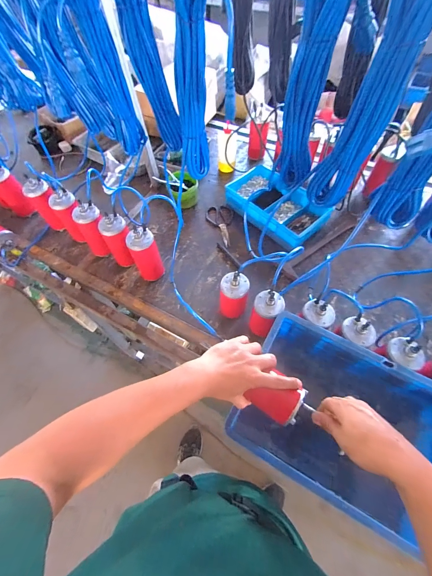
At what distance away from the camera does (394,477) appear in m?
0.32

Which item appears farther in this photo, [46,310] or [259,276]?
[46,310]

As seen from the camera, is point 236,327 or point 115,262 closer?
point 236,327

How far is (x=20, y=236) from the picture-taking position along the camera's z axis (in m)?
0.92

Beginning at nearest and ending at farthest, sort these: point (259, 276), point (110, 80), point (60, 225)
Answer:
point (110, 80) < point (259, 276) < point (60, 225)

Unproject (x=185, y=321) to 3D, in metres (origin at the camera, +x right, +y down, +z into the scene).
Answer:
(-0.091, 0.101, 0.770)

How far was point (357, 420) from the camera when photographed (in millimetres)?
362

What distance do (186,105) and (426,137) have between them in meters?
0.37

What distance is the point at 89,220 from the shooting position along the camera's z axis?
29.11 inches

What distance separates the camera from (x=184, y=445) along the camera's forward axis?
1.21 m

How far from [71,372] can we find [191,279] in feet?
3.68

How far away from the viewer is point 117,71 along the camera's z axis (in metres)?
0.53

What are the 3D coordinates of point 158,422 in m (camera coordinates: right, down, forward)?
(-0.084, 0.195, 0.372)

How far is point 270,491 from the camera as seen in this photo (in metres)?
1.12

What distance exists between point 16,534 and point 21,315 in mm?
1741

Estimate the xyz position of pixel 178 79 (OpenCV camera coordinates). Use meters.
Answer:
(-0.063, -0.353, 0.433)

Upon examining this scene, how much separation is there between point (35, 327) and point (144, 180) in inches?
48.43

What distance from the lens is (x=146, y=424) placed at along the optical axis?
14.24 inches

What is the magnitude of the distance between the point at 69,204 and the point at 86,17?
0.45 m

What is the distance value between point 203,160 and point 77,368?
142.4 cm

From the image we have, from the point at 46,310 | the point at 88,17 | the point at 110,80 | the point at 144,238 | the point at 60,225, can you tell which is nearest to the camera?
the point at 88,17

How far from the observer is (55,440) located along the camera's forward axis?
11.62 inches
